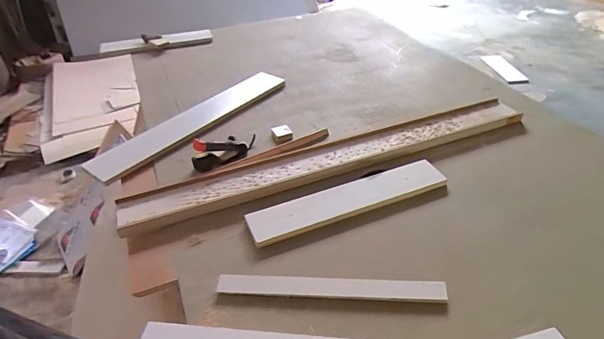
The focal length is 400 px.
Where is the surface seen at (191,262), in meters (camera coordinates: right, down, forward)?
(-0.230, 0.194, 0.830)

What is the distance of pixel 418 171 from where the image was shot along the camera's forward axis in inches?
39.23

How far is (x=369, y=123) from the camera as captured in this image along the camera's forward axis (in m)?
1.210

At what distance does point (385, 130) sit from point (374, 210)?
1.008ft

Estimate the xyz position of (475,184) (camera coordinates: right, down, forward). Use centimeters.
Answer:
(42.8, 3.6, 97.9)

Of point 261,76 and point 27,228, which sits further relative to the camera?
point 27,228

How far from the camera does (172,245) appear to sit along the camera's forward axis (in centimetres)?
85.9

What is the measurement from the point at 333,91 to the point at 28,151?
2024mm

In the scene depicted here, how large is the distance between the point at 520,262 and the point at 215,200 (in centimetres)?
67.4

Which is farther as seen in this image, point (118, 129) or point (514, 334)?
point (118, 129)

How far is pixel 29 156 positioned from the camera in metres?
2.362

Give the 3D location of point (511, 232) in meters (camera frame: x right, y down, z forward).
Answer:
(0.452, 0.137, 0.856)

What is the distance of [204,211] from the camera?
0.933 m

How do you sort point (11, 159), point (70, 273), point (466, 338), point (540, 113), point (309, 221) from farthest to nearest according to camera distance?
point (11, 159), point (70, 273), point (540, 113), point (309, 221), point (466, 338)

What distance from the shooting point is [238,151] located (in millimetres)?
1108

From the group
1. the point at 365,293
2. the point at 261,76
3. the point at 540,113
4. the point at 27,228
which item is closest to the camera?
the point at 365,293

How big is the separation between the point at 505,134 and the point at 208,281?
2.916 feet

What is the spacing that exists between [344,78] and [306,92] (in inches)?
6.10

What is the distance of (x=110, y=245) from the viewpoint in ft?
5.632

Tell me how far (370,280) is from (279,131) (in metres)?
0.561

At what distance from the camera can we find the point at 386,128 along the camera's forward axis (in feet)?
3.760

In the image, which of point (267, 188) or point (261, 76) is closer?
point (267, 188)

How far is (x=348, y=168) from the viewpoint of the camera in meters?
1.025
